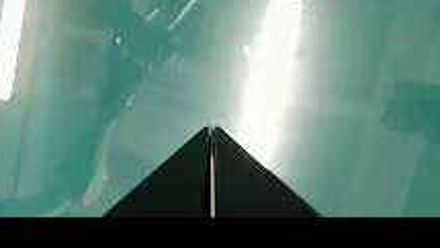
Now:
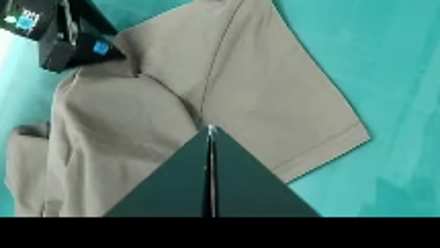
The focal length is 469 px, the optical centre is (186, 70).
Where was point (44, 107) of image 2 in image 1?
out of view
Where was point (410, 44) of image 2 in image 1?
out of view
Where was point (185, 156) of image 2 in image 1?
on the gripper
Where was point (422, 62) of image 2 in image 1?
out of view
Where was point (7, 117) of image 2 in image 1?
out of view
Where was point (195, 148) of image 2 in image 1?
on the gripper
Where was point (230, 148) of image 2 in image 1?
on the gripper
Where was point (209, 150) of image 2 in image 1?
on the gripper
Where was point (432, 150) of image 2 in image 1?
out of view
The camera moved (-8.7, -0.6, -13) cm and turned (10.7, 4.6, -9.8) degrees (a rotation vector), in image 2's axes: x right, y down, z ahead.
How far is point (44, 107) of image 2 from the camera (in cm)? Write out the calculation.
Match in image 1: out of view, so can't triangulate
Estimated depth ~ 65.3 cm
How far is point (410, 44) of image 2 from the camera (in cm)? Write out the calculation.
Match in image 1: out of view, so can't triangulate
Estimated depth ~ 47.0 cm
